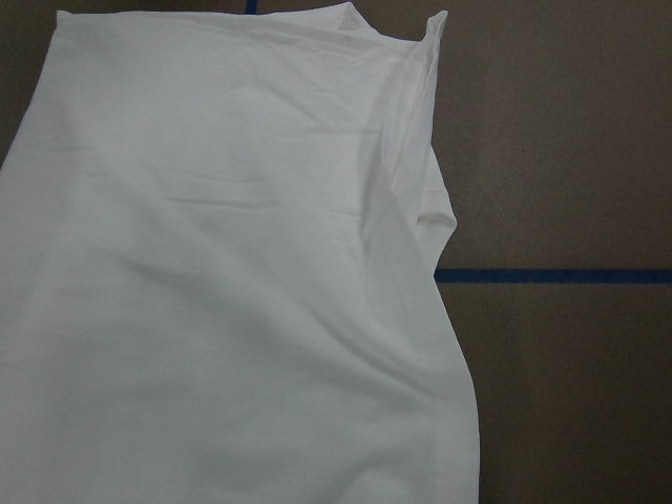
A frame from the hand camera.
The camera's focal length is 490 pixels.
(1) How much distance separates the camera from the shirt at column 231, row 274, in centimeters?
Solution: Somewhere near 32.2 centimeters.
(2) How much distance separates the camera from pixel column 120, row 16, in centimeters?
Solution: Somewhere near 44.2 centimeters.
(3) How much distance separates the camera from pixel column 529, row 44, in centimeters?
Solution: Somewhere near 39.8 centimeters.
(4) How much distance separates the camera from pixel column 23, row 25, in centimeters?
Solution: Somewhere near 45.1 centimeters.
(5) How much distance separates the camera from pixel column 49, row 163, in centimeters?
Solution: Somewhere near 37.3 centimeters.
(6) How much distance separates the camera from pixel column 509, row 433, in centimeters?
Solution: Somewhere near 27.6 centimeters.
